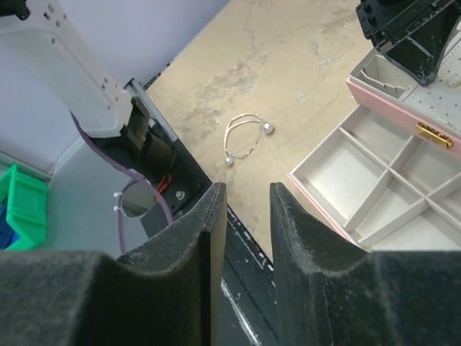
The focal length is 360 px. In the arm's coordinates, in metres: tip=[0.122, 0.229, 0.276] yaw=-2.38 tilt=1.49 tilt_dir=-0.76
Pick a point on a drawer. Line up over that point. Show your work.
Drawer: at (401, 198)
Going straight down, the gripper lands at: (392, 300)
Offset right in the picture ~ 0.030 m
Offset up in the picture ~ 0.098 m
Picture right, in the arm's axes = (cos(yaw), sin(yaw)) = (cos(-2.38), sin(-2.38)) = (-0.724, -0.690)
Picture up, in the arm's axes = (-sin(yaw), cos(yaw)) = (0.690, -0.724)
Move = offset right * picture right + offset up * picture up = 0.030 * (-0.724, -0.690) + 0.098 * (0.690, -0.724) = (0.046, -0.092) m
Target = tip + move = (0.122, 0.229) + (0.046, -0.092) = (0.168, 0.137) m
Distance to move = sqrt(0.046**2 + (-0.092)**2) = 0.103 m
Lined up already (within 0.02 m)? 0.103 >= 0.02, so no
